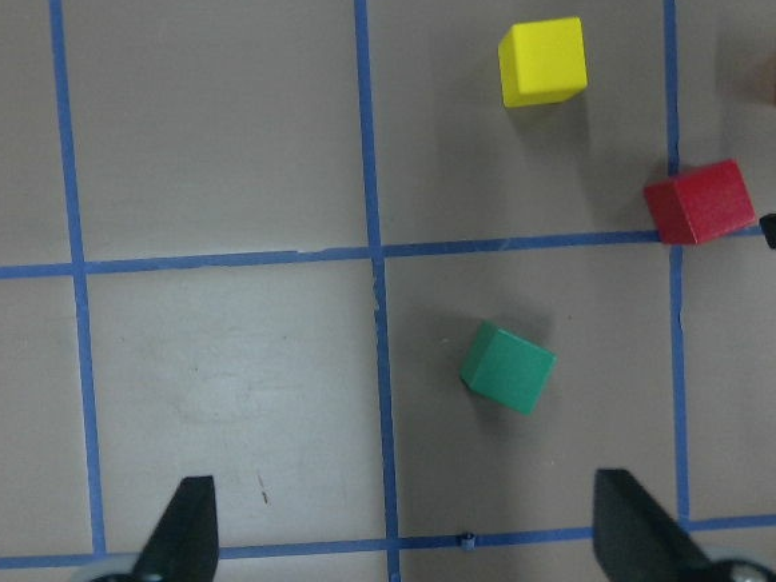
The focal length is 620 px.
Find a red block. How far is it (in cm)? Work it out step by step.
Position in the image: (703, 204)
Endpoints: (689, 173), (712, 239)
Span in the image = sqrt((712 - 689)**2 + (239 - 173)**2) = 70 px
Real span ~ 5.1 cm
Depth = focal length * real span / span in the image = 620 * 5.1 / 70 = 45.2 cm
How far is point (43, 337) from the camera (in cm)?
49.4
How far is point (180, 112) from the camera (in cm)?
48.7
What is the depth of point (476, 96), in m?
0.49
